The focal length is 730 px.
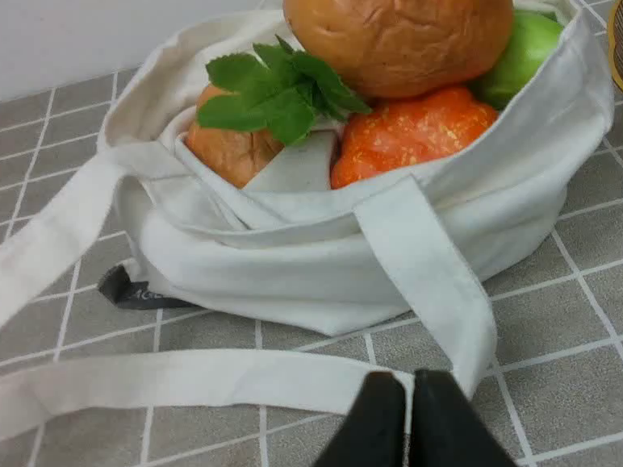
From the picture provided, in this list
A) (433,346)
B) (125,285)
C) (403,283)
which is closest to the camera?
(403,283)

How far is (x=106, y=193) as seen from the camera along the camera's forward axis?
28.4 cm

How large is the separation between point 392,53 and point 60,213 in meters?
0.137

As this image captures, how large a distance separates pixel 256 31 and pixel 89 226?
6.05 inches

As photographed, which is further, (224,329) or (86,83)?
(86,83)

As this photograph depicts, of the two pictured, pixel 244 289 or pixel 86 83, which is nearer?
pixel 244 289

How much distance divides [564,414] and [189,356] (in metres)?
0.155

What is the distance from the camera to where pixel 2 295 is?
25.7cm

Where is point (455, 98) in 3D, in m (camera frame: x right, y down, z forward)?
(0.060, -0.057, 0.302)

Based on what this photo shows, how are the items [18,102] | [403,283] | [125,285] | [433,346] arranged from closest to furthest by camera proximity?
[403,283] < [433,346] < [125,285] < [18,102]

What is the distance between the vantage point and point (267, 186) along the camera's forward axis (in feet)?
0.990

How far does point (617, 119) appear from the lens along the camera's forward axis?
0.390 meters

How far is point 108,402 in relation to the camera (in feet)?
1.025

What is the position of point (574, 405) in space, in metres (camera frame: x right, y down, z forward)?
(0.098, 0.065, 0.264)

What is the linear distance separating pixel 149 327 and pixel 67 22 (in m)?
0.290

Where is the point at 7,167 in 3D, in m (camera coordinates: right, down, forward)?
(-0.190, -0.042, 0.488)

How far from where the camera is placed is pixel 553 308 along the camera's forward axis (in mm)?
301

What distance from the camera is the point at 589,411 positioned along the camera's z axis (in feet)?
0.854

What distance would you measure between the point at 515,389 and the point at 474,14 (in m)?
0.147

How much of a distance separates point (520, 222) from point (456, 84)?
6.6cm

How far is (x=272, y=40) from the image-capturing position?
37.4cm

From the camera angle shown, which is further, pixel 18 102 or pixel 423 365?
pixel 18 102

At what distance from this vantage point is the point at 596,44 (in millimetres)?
297
